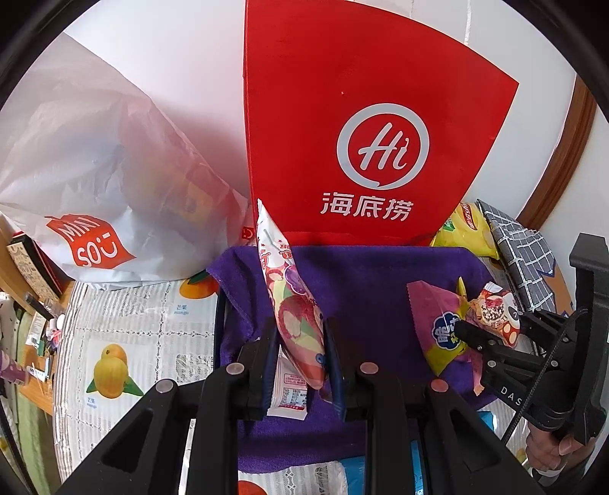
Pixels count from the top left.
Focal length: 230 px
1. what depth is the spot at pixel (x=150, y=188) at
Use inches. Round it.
Maybe 6 in.
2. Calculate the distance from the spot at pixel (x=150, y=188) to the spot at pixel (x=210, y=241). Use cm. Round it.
Somewhere around 9 cm.
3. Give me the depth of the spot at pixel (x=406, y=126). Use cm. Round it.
Close to 15 cm.
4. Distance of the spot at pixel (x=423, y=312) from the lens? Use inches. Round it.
Approximately 8 in.
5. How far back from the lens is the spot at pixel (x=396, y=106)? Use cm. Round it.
Looks like 13 cm.
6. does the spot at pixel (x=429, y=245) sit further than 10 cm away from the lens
Yep
